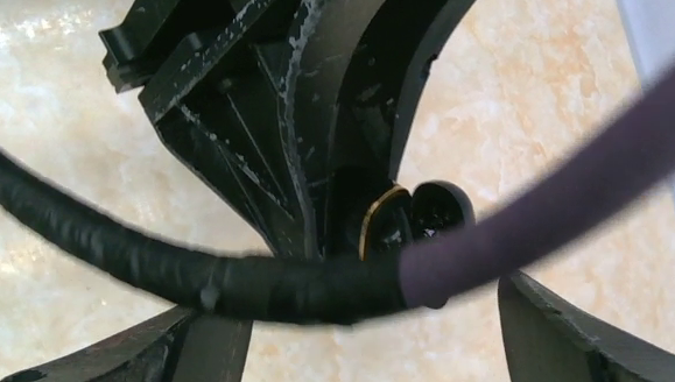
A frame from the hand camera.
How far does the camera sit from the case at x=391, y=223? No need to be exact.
Close to 6 inches.
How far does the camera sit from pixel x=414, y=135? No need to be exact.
Close to 18 inches.
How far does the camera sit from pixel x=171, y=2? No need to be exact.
Close to 5 inches.
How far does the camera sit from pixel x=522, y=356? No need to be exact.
Close to 5 inches.
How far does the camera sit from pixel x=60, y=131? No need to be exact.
Close to 15 inches.
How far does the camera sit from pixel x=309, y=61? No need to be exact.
Close to 4 inches.
